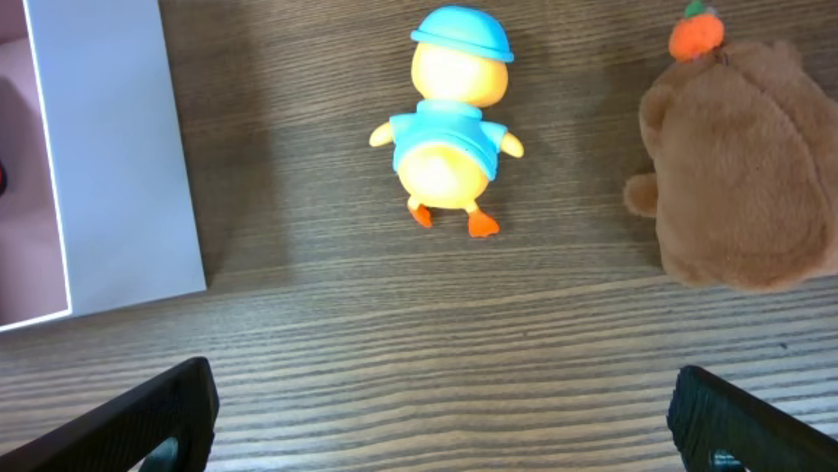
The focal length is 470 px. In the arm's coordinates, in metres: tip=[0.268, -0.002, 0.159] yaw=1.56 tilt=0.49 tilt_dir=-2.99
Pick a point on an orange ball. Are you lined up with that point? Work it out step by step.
Orange ball: pixel (698, 32)
Where the gripper would land: (478, 289)
Offset right in the picture ~ 0.102 m
Offset up in the picture ~ 0.124 m
Picture right, in the arm's axes = (cos(yaw), sin(yaw)) = (cos(1.56), sin(1.56)) = (0.011, 1.000)
Picture up, in the arm's axes = (-sin(yaw), cos(yaw)) = (-1.000, 0.011)
Move = offset right * picture right + offset up * picture up = 0.102 * (0.011, 1.000) + 0.124 * (-1.000, 0.011) = (-0.123, 0.103) m
Goal = tip + move = (0.268, -0.002) + (-0.123, 0.103) = (0.145, 0.101) m
Distance to move = sqrt((-0.123)**2 + 0.103**2) = 0.160 m
Lined up (within 0.02 m)? 0.160 >= 0.02, so no
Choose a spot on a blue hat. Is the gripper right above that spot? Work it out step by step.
Blue hat: pixel (458, 28)
Where the gripper would land: (478, 289)
Offset right in the picture ~ -0.009 m
Offset up in the picture ~ 0.131 m
Picture right, in the arm's axes = (cos(yaw), sin(yaw)) = (cos(1.56), sin(1.56)) = (0.011, 1.000)
Picture up, in the arm's axes = (-sin(yaw), cos(yaw)) = (-1.000, 0.011)
Move = offset right * picture right + offset up * picture up = -0.009 * (0.011, 1.000) + 0.131 * (-1.000, 0.011) = (-0.131, -0.008) m
Goal = tip + move = (0.268, -0.002) + (-0.131, -0.008) = (0.137, -0.010) m
Distance to move = sqrt((-0.131)**2 + (-0.008)**2) = 0.131 m
Lined up (within 0.02 m)? 0.131 >= 0.02, so no
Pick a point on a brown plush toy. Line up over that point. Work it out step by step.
Brown plush toy: pixel (763, 196)
Where the gripper would land: (478, 289)
Offset right in the picture ~ 0.110 m
Offset up in the picture ~ 0.045 m
Picture right, in the arm's axes = (cos(yaw), sin(yaw)) = (cos(1.56), sin(1.56)) = (0.011, 1.000)
Picture up, in the arm's axes = (-sin(yaw), cos(yaw)) = (-1.000, 0.011)
Move = offset right * picture right + offset up * picture up = 0.110 * (0.011, 1.000) + 0.045 * (-1.000, 0.011) = (-0.044, 0.110) m
Goal = tip + move = (0.268, -0.002) + (-0.044, 0.110) = (0.224, 0.108) m
Distance to move = sqrt((-0.044)**2 + 0.110**2) = 0.118 m
Lined up before the move (within 0.02 m)? 0.118 >= 0.02, so no
